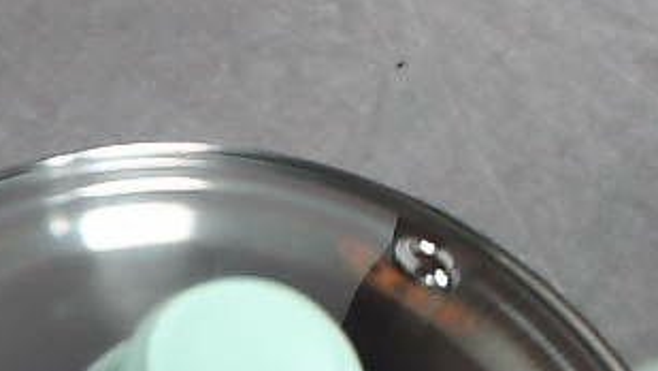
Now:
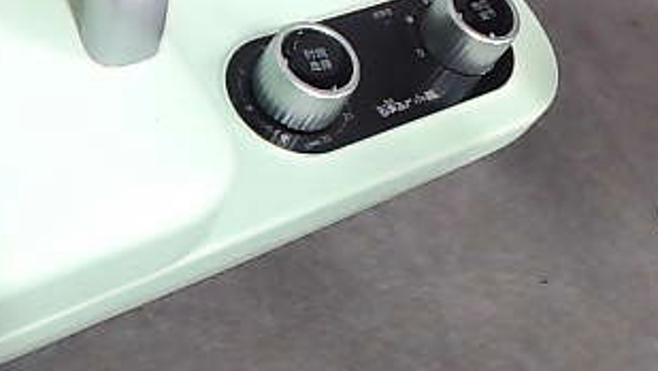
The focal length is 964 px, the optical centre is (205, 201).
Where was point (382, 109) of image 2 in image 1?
out of view
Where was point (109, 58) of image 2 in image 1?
out of view
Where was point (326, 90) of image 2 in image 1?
out of view
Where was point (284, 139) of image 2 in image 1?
out of view
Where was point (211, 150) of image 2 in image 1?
out of view
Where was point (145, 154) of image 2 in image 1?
out of view
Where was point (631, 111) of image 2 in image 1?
out of view
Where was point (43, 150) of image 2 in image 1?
out of view
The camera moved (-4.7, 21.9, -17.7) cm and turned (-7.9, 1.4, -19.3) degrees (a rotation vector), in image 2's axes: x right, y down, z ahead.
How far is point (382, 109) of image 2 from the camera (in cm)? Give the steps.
In image 1: out of view, so can't triangulate
Estimated depth ~ 34.8 cm
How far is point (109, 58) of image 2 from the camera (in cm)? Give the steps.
In image 1: out of view, so can't triangulate
Estimated depth ~ 27.8 cm
